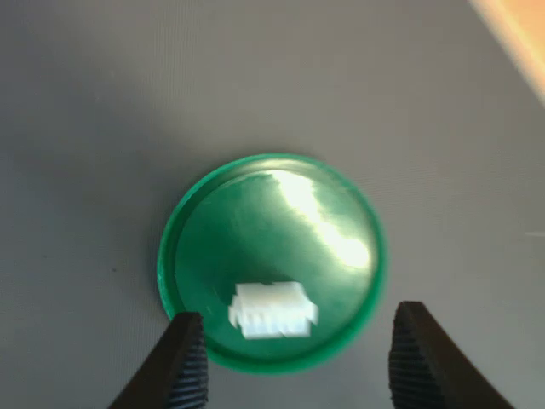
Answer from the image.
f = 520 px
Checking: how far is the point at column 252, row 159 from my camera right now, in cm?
19.3 cm.

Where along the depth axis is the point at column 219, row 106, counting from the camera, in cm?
19.1 cm.

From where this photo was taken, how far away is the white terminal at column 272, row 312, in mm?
197 mm.

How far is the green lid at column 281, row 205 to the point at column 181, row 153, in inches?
1.7 in.

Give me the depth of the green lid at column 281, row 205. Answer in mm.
200 mm.

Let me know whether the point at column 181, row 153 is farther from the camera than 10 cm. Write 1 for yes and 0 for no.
1

